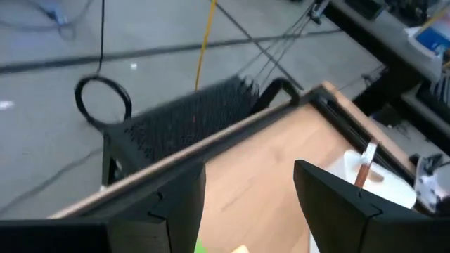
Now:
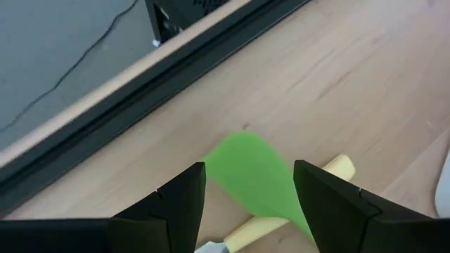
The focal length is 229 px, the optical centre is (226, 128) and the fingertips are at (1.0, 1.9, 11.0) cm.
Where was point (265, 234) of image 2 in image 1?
out of view
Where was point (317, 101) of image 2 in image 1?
[219, 215]
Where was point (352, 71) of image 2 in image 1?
[238, 197]
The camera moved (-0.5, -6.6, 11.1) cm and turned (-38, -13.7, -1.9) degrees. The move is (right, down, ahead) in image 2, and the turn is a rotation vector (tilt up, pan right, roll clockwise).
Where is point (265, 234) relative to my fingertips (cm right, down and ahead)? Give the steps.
Same point in image 1: out of view, so can't triangulate
Depth by eye ≈ 14.9 cm
Right of the camera = (x − centre x) × depth / focal length = (265 − 226) × 14.9 / 229 = 2.5 cm
Down from the camera = (y − centre y) × depth / focal length = (234 − 128) × 14.9 / 229 = 6.9 cm
Offset = (right, down, depth) − fingertips = (2.5, 6.9, 14.9) − (1.0, 1.9, 11.0) = (1.5, 5.0, 3.9) cm
Is that point where the fingertips would close? no
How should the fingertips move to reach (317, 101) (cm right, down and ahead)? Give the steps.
Same point in image 1: (219, 215)
Lens distortion: small
With the camera's turn undone = (219, 215) rotated by (38, 13.7, 1.9) degrees = (276, 57)
Parallax in y = 57 − 101 = -44 px
Pixels from centre = 57 − 128 = -71 px
Depth = (focal length × move down − pixels from centre × move ahead) / parallax = (229 × (-6.6) − (-71) × 11.1) / (-44) = (-1511.4 − (-788.1)) / (-44) = -723.3 / (-44) = 16.4 cm
Right of the camera = (x − centre x) × depth / focal length = (317 − 226) × 16.4 / 229 = 6.5 cm
Down from the camera = (y − centre y) × depth / focal length = (101 − 128) × 16.4 / 229 = -1.9 cm
Offset = (right, down, depth) − fingertips = (6.5, -1.9, 16.4) − (1.0, 1.9, 11.0) = (5.5, -3.8, 5.4) cm
Is that point where the fingertips would close? no
